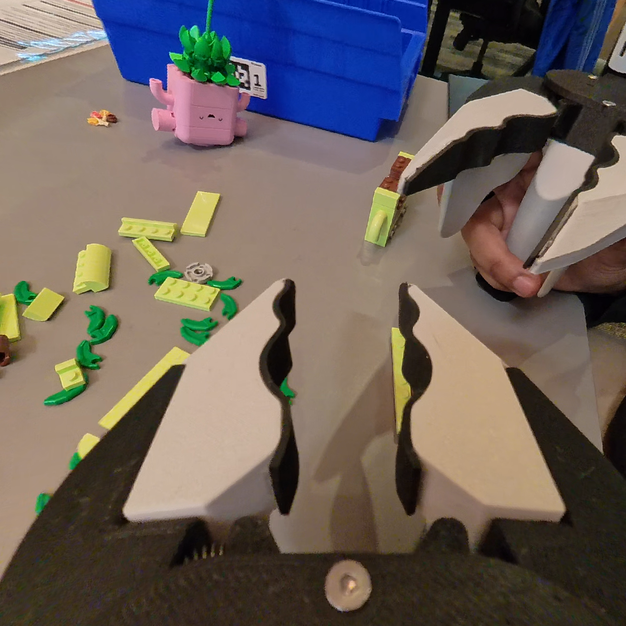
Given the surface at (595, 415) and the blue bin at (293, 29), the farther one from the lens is the blue bin at (293, 29).
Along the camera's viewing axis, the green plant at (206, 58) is 298 mm out.
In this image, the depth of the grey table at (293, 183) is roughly 323 mm.
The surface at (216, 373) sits 94 mm from the camera.
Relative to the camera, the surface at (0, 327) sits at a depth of 211 mm.
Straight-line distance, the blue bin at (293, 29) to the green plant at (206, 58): 83 mm.
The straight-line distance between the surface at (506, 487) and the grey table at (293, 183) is 298 mm.
